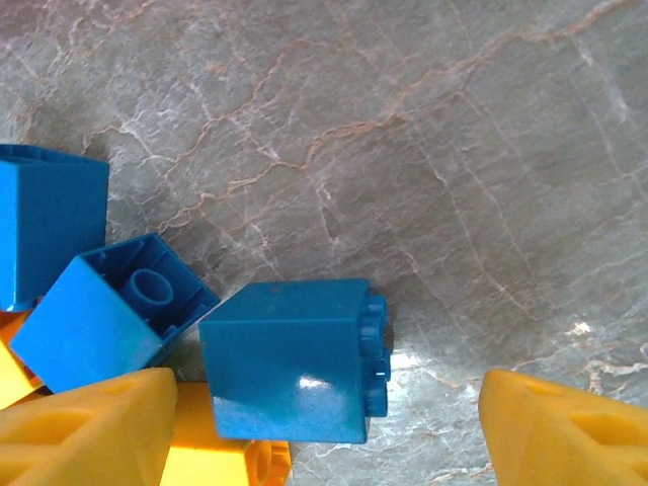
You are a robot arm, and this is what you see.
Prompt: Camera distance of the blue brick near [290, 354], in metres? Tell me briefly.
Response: The blue brick near [290, 354] lies at roughly 0.092m from the camera.

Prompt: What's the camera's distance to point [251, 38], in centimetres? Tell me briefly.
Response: The distance between the lens and point [251, 38] is 11.0cm.

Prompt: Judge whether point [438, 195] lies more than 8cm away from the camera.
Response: Yes.

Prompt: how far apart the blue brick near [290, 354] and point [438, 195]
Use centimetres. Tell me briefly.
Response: distance from the blue brick near [290, 354] to point [438, 195] is roughly 5.7cm

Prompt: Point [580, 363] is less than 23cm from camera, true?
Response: Yes.

